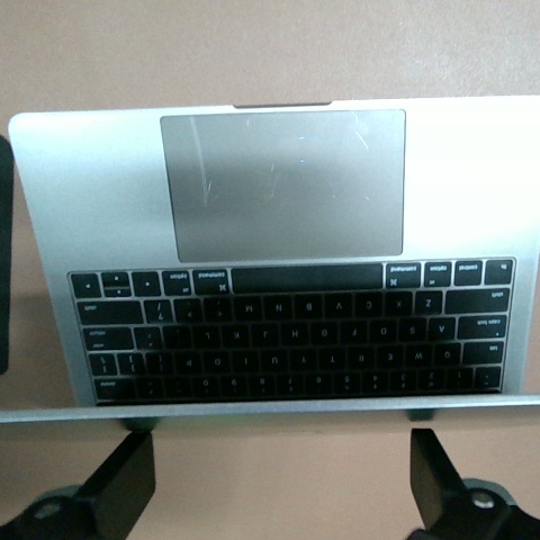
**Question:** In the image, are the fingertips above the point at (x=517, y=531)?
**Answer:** Yes.

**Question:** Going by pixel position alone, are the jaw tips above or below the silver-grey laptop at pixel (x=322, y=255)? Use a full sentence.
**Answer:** In the frame, the jaw tips are below the silver-grey laptop at pixel (x=322, y=255).

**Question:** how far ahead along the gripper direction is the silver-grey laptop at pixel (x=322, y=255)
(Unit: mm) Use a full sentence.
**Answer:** Projected onto the approach axis, the distance from the fingertips to the silver-grey laptop at pixel (x=322, y=255) comes to 105 mm.

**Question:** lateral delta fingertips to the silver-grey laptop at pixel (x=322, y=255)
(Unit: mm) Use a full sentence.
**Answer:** The lateral move that lines the hand up with the silver-grey laptop at pixel (x=322, y=255) is 16 mm to the right.

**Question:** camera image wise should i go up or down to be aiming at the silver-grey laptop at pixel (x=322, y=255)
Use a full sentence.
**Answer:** In the camera picture, the jaws need to travel toward the silver-grey laptop at pixel (x=322, y=255) by going up.

